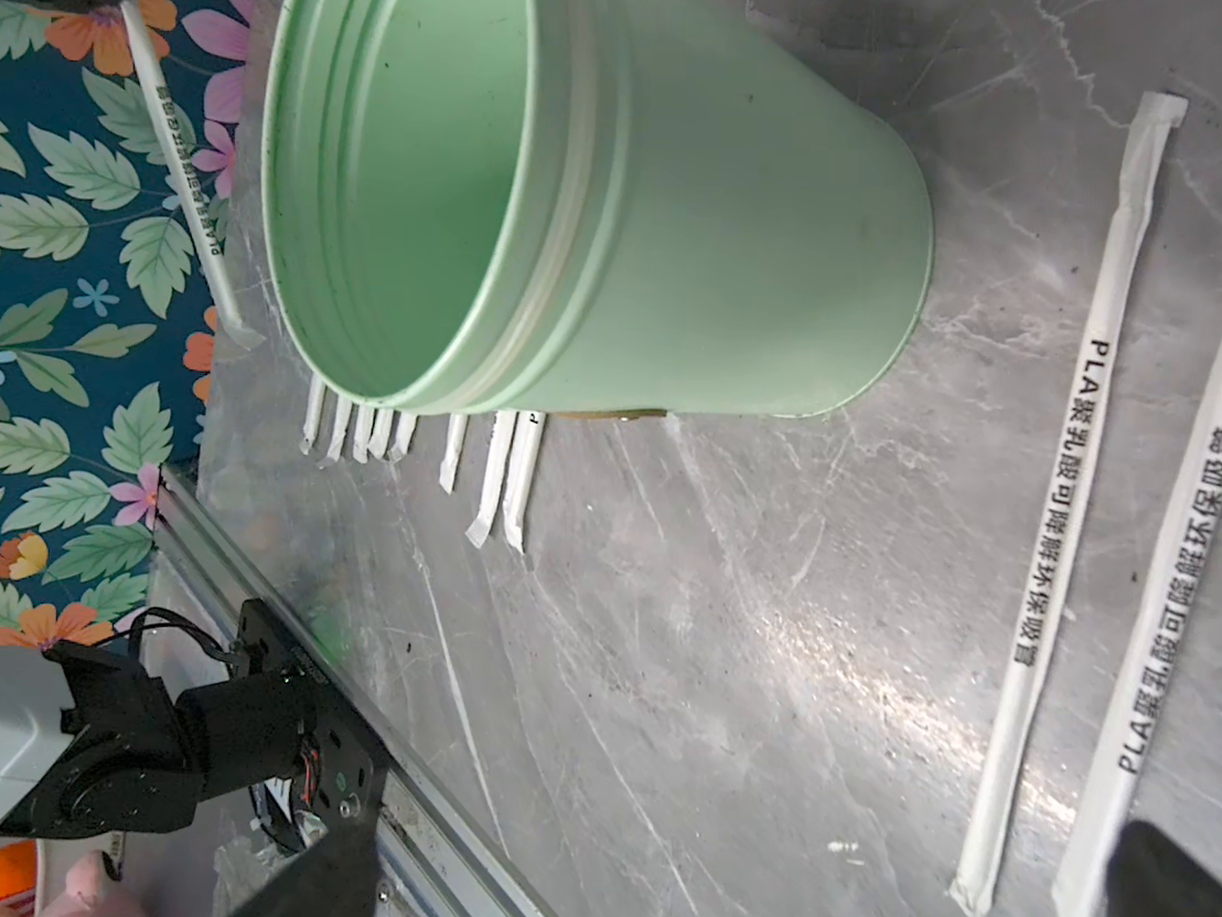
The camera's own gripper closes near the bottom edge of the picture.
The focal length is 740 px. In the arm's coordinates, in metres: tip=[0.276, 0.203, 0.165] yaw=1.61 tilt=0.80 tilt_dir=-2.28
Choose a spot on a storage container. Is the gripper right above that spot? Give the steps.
Storage container: pixel (657, 200)
Spot straight below the gripper: (1038, 653)
Offset right in the image ≈ -0.035 m
Offset up in the image ≈ 0.095 m
Image right, in the arm's axes = (cos(yaw), sin(yaw)) = (cos(1.61), sin(1.61)) = (-0.039, 0.999)
Image up, in the arm's axes = (-sin(yaw), cos(yaw)) = (-0.999, -0.039)
Move = offset right × image right + offset up × image up = -0.035 × (-0.039, 0.999) + 0.095 × (-0.999, -0.039) = (-0.094, -0.039) m
Goal = tip + move = (0.276, 0.203) + (-0.094, -0.039) = (0.182, 0.164) m
Length of the move = √((-0.094)² + (-0.039)²) = 0.102 m
Lined up (within 0.02 m)? 0.102 ≥ 0.02, so no
